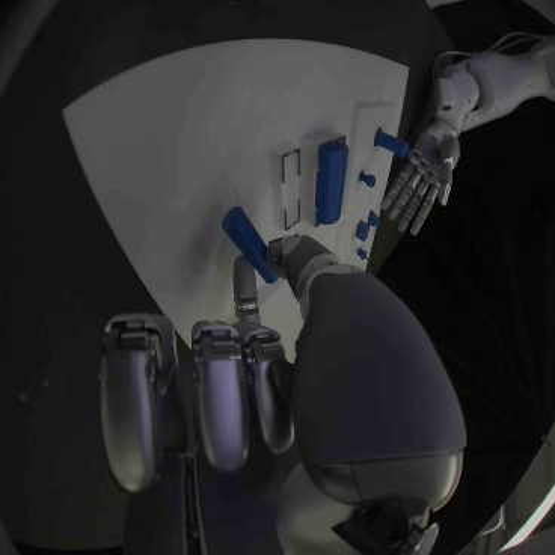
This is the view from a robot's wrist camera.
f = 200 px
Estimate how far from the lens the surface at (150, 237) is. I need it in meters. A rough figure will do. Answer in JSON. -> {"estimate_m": 0.11}
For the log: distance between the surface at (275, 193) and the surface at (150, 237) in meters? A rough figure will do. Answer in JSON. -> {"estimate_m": 0.10}
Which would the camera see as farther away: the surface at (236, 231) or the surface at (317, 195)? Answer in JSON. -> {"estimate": "surface at (317, 195)"}
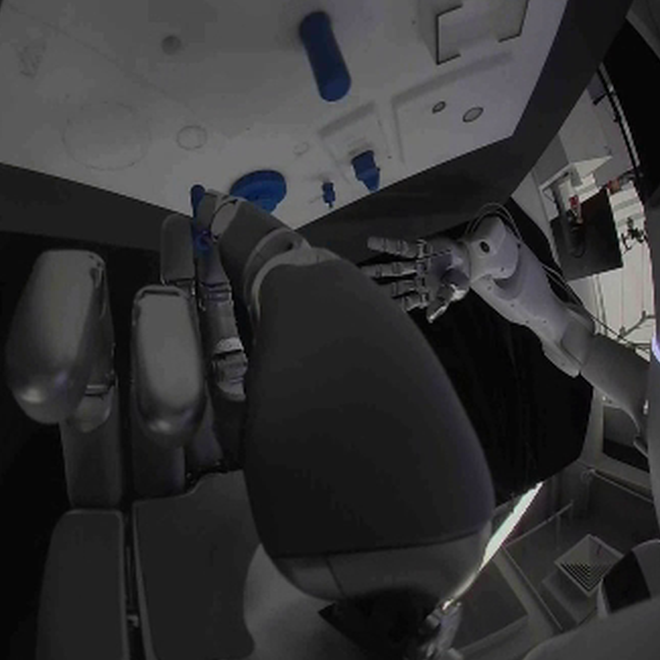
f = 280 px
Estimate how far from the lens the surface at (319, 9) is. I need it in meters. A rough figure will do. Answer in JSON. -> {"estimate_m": 0.10}
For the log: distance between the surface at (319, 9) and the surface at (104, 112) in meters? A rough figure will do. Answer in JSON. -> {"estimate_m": 0.13}
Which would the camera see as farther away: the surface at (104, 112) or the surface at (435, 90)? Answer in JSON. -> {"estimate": "surface at (435, 90)"}
